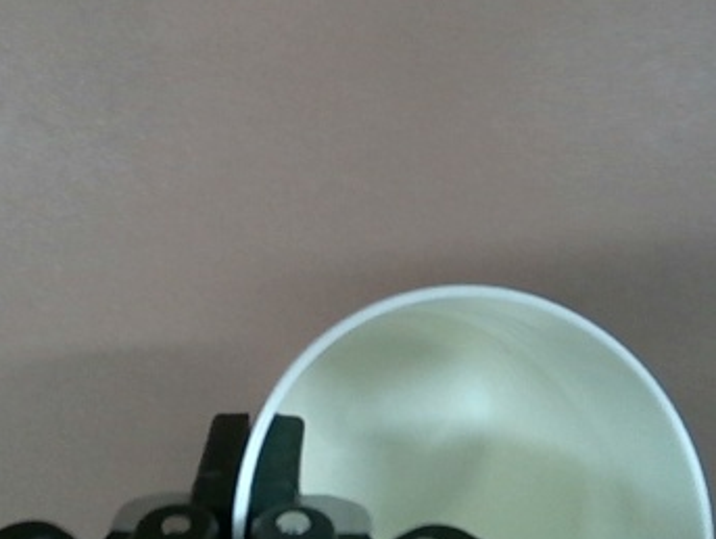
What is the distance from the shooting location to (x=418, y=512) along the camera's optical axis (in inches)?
8.17

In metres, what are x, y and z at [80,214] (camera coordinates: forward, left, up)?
(0.276, 0.097, 0.019)

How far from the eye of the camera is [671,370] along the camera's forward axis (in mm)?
301

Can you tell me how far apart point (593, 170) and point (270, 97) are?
0.119 meters

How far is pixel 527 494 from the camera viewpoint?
19.2 cm

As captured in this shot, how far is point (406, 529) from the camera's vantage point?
0.680 feet

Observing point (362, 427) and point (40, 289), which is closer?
point (362, 427)

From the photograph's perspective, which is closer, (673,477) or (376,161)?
(673,477)

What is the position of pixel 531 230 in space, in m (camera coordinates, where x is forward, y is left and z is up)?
(0.293, -0.061, 0.014)

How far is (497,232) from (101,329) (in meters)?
0.143

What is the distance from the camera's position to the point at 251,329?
0.285m

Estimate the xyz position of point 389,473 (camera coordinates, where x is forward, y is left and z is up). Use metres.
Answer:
(0.207, -0.007, -0.050)

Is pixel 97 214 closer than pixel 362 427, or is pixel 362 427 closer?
pixel 362 427

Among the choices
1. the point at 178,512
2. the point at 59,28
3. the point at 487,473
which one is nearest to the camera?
the point at 178,512

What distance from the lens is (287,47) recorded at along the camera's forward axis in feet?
0.917

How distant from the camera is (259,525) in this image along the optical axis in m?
0.123

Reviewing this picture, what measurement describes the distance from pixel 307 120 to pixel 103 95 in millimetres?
72

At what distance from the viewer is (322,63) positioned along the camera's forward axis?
28.1 cm

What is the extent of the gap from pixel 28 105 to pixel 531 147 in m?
0.178

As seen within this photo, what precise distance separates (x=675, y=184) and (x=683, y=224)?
0.015 metres

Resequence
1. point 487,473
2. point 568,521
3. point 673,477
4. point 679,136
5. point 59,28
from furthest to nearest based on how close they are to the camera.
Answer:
point 679,136 > point 59,28 > point 487,473 > point 568,521 > point 673,477

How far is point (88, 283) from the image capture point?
0.278 metres

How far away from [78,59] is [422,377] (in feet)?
0.545
